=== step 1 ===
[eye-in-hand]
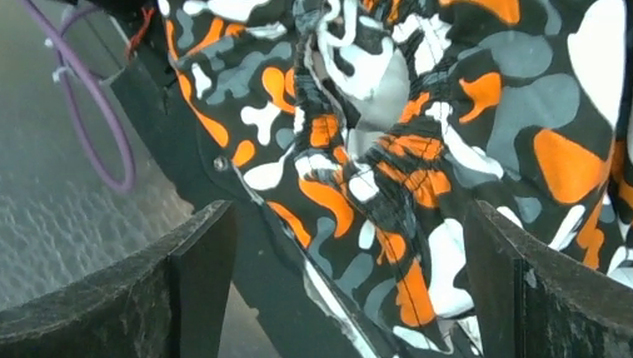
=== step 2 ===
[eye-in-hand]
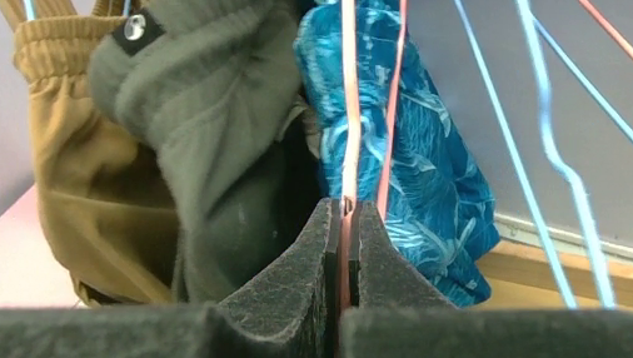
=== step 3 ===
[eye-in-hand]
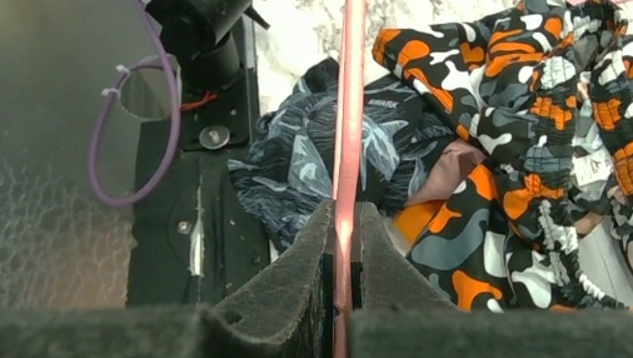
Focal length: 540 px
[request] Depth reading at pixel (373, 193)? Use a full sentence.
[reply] The distance from the camera to pixel (373, 193) is 421 millimetres.
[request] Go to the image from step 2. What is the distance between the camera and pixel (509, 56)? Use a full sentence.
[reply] The range from the camera to pixel (509, 56) is 493 millimetres.
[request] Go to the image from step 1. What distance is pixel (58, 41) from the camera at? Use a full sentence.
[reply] Pixel (58, 41) is at a depth of 520 millimetres.
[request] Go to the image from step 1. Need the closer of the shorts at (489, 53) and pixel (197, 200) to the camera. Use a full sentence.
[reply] Checking the shorts at (489, 53) against pixel (197, 200), the one with less depth is the shorts at (489, 53).
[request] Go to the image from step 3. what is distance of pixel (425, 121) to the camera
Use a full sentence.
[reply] Pixel (425, 121) appears at a camera distance of 430 millimetres.
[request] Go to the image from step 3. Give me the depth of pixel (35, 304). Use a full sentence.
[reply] The depth at pixel (35, 304) is 486 millimetres.
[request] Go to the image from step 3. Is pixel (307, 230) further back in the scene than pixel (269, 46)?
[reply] No
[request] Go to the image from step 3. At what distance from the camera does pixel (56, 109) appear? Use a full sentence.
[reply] Pixel (56, 109) has a depth from the camera of 606 millimetres.
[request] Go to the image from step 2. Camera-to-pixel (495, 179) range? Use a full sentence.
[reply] Relative to the camera, pixel (495, 179) sits at a depth of 610 millimetres.
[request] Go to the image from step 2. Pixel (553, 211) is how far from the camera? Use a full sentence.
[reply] The image puts pixel (553, 211) at a depth of 597 millimetres.
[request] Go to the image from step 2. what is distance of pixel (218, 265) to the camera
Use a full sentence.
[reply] Measured from the camera, pixel (218, 265) is 214 millimetres away.
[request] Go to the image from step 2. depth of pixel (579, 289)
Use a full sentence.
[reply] Seen from the camera, pixel (579, 289) lies at a depth of 532 millimetres.
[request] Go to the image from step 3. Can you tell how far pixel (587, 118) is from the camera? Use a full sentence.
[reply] The depth at pixel (587, 118) is 340 millimetres.
